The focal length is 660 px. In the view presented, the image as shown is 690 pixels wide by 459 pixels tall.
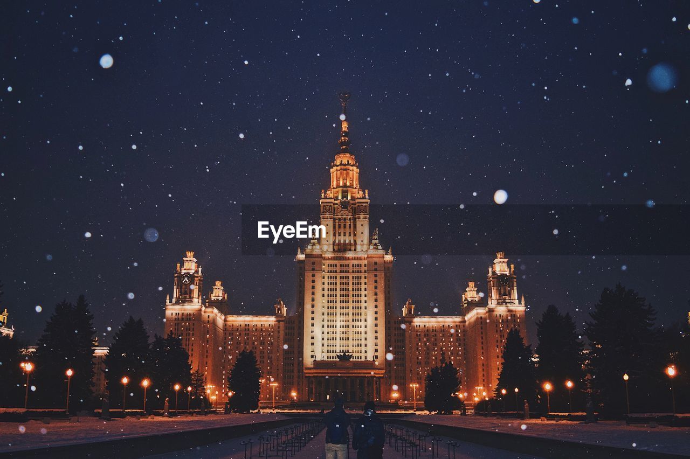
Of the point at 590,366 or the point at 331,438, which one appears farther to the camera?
the point at 590,366

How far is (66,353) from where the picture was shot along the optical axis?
6831 centimetres

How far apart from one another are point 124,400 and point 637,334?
51.1 meters

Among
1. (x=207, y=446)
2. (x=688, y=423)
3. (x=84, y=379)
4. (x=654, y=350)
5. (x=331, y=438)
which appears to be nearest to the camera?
(x=331, y=438)

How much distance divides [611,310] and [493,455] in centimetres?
3393

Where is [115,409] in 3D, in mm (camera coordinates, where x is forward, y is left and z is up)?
(73062, 25446, -20004)

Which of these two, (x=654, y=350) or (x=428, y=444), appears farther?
(x=654, y=350)

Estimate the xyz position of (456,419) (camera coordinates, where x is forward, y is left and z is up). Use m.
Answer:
(67.38, -11.44, -19.49)

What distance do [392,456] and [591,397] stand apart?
132ft

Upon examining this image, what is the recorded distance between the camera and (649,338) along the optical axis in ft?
191

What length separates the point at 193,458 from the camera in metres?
27.7

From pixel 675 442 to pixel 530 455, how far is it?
6.37m

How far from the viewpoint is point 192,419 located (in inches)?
2594

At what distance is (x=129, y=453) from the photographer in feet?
81.8

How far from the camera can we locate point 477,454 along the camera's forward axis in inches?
1277

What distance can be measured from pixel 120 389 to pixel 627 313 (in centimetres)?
5711

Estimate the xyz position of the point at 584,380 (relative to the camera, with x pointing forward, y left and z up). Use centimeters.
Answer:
(7375, -2677, -1687)

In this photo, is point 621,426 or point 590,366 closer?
point 621,426

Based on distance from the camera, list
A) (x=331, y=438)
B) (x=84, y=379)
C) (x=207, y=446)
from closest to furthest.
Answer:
(x=331, y=438) < (x=207, y=446) < (x=84, y=379)

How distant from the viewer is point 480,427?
45469 millimetres

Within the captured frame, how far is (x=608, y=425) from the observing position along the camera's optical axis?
50.1m

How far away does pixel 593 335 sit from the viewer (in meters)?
60.9

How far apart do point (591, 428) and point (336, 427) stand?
1183 inches
